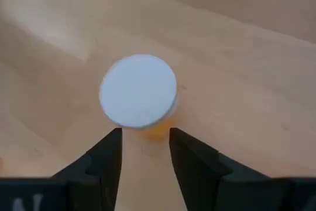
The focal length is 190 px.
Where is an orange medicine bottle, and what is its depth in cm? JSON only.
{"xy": [139, 91], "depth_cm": 10.5}
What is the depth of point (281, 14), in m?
0.151
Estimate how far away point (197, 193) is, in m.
0.072
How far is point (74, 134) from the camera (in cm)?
18.8
